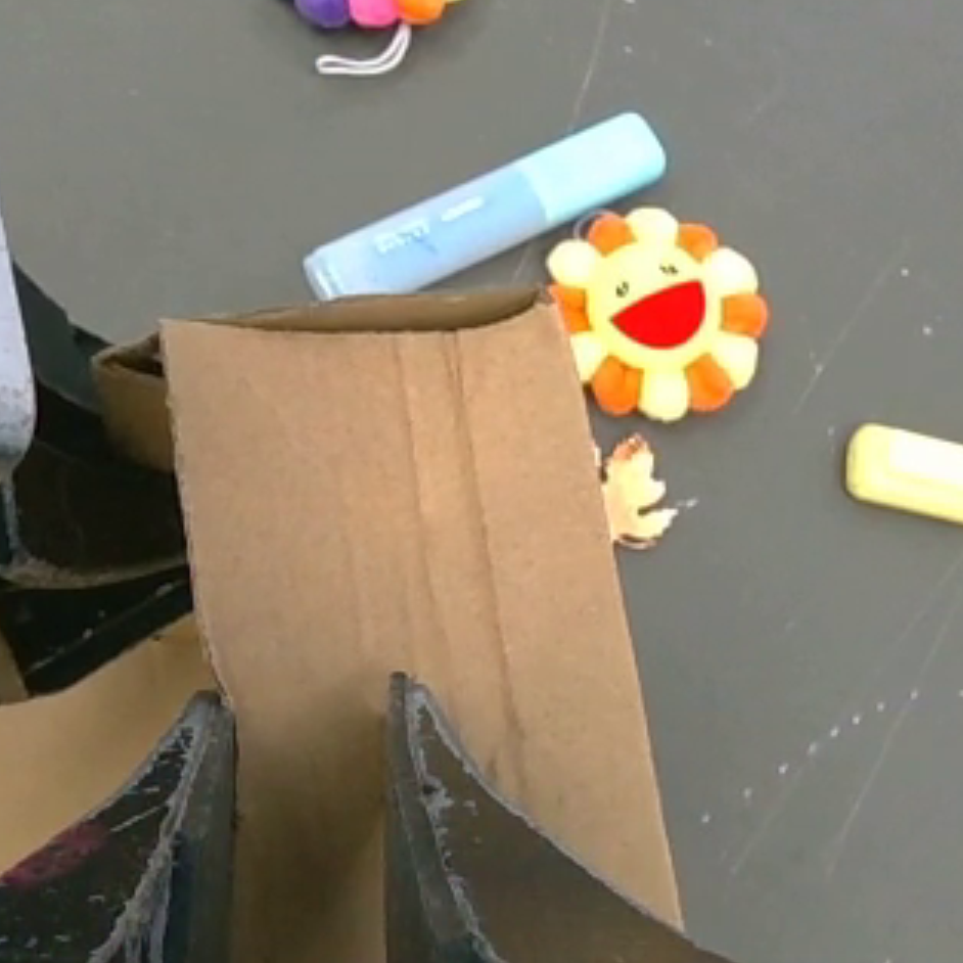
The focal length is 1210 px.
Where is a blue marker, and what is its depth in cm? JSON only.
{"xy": [455, 231], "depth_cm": 35.5}
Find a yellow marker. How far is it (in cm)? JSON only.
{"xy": [900, 470], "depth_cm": 35.5}
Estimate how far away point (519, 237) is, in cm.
36.2
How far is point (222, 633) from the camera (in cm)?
14.2
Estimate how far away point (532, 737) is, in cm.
15.2
